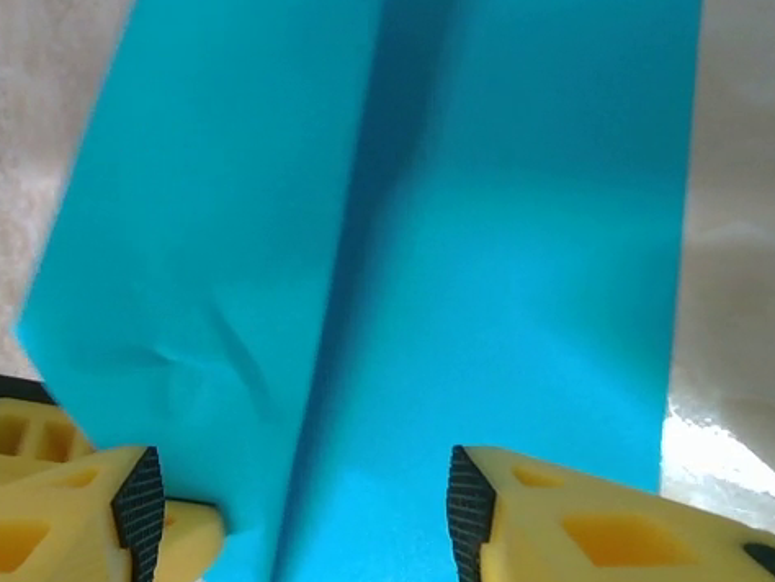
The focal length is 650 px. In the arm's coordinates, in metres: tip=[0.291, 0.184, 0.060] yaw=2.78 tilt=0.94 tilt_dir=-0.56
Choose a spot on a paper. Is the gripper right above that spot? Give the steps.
Paper: at (501, 313)
Spot straight below the gripper: (511, 376)
Offset right in the picture ≈ -0.003 m
Offset up in the picture ≈ 0.012 m
Picture right, in the arm's axes = (cos(yaw), sin(yaw)) = (cos(2.78), sin(2.78)) = (-0.935, 0.354)
Picture up, in the arm's axes = (-sin(yaw), cos(yaw)) = (-0.354, -0.935)
Move = offset right * picture right + offset up * picture up = -0.003 * (-0.935, 0.354) + 0.012 * (-0.354, -0.935) = (-0.001, -0.012) m
New position = tip + move = (0.291, 0.184) + (-0.001, -0.012) = (0.290, 0.172) m
Distance to move = sqrt((-0.001)^2 + (-0.012)^2) = 0.012 m
Lined up (within 0.02 m)? 0.012 < 0.02, so yes
